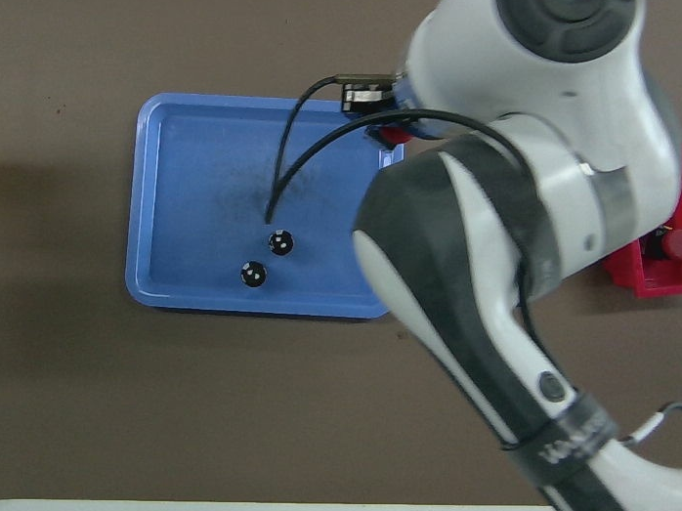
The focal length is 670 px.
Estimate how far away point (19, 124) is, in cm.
86.0
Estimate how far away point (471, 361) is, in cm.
32.9
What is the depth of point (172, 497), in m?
0.81
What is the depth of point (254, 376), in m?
0.83
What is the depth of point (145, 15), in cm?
88.2
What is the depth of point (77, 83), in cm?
87.3
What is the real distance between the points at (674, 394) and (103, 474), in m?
0.70
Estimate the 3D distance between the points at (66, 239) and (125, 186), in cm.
10.0
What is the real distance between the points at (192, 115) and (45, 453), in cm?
45.2
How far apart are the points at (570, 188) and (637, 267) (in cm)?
51.4
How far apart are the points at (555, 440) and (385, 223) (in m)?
0.13
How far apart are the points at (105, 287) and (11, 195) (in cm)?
16.8
